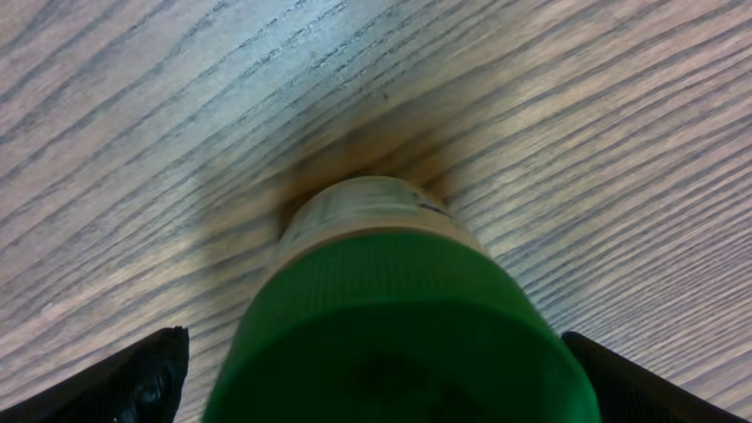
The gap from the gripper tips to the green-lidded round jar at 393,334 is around 4.0 cm.
